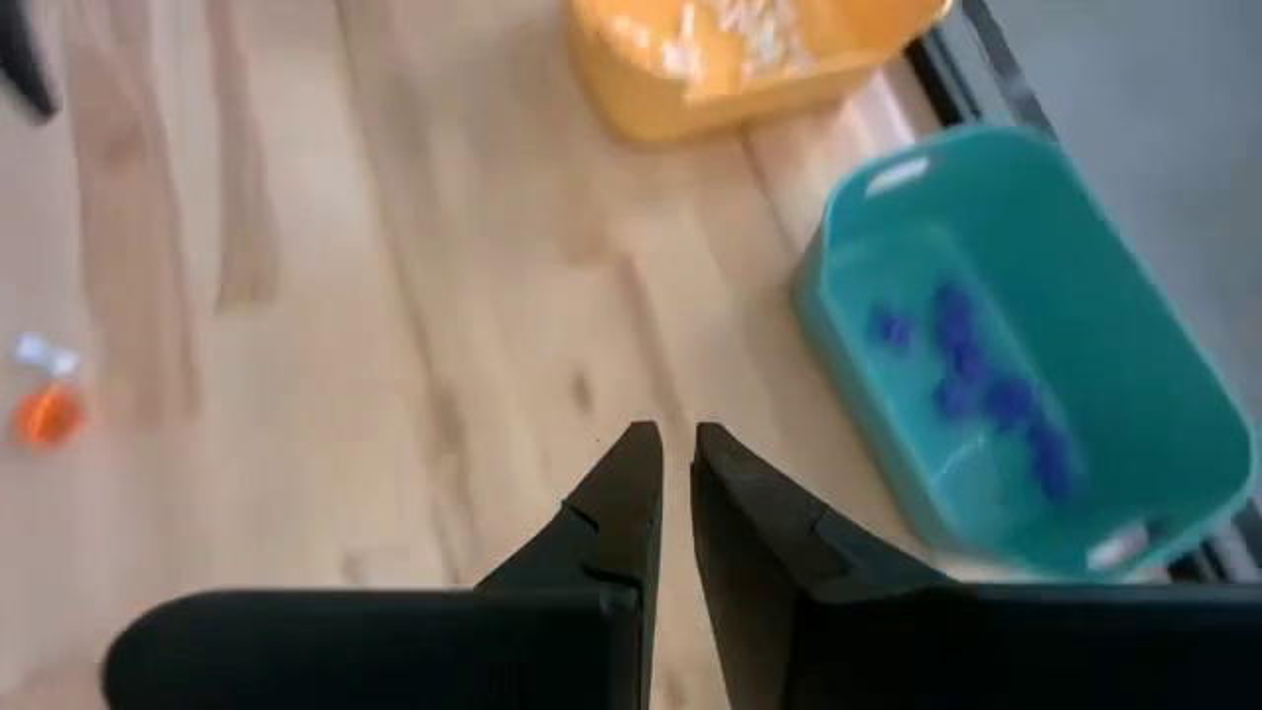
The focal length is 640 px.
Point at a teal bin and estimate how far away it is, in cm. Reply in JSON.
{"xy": [1026, 336], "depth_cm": 36.0}
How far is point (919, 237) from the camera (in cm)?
37.5
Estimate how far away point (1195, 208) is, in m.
1.58
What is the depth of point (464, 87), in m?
0.36
